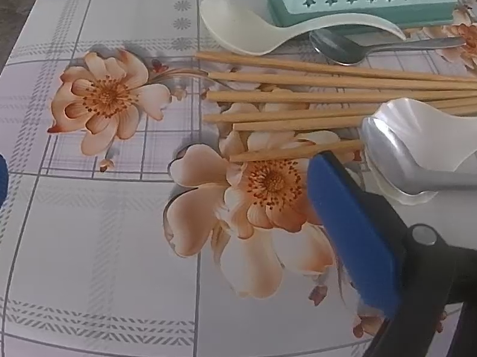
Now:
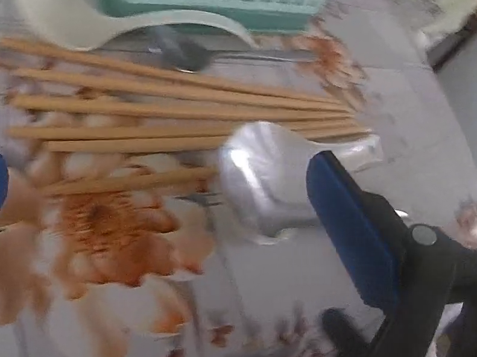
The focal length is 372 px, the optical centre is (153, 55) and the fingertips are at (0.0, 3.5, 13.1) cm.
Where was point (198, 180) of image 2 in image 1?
[353, 151]
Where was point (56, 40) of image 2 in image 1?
[238, 49]
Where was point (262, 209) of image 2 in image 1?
[405, 175]
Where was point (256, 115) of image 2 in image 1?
[403, 96]
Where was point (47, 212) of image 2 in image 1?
[232, 175]
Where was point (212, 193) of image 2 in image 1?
[364, 161]
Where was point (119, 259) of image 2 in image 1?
[284, 211]
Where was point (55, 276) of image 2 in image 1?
[233, 221]
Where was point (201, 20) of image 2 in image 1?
[353, 21]
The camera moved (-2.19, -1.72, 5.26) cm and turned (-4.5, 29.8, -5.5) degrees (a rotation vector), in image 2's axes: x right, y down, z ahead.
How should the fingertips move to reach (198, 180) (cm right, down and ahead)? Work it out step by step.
In image 1: (353, 151)
Lens distortion: too large to triangulate
Depth by eye: about 18.3 cm
Right of the camera: about 2.3 cm
Down from the camera: about 6.5 cm
From the fingertips = (right, down, depth) - fingertips = (2.3, 6.5, 18.3) - (0.0, 3.5, 13.1) = (2.3, 3.0, 5.2) cm
Is that point where the fingertips would close? no
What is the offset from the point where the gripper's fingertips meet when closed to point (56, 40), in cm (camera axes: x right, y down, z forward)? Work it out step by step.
In image 1: (238, 49)
Lens distortion: small
Without the rotation = (238, 49) rotated by (4.5, -29.8, 5.5) degrees = (42, 17)
Disparity in y = 17 - 40 = -23 px
Pixels from centre = 17 - 55 = -38 px
Depth = (focal length * move down - pixels from centre * move ahead) / disparity = (372 * (-1.72) - (-38) * 5.26) / (-23) = (-639.84 - (-199.88)) / (-23) = -439.96 / (-23) = 19.1 cm
Right of the camera = (x - centre x) * depth / focal length = (56 - 153) * 19.1 / 372 = -5.0 cm
Down from the camera = (y - centre y) * depth / focal length = (40 - 55) * 19.1 / 372 = -0.8 cm
From the fingertips = (right, down, depth) - fingertips = (-5.0, -0.8, 19.1) - (0.0, 3.5, 13.1) = (-5.0, -4.3, 6.0) cm
Is that point where the fingertips would close? no
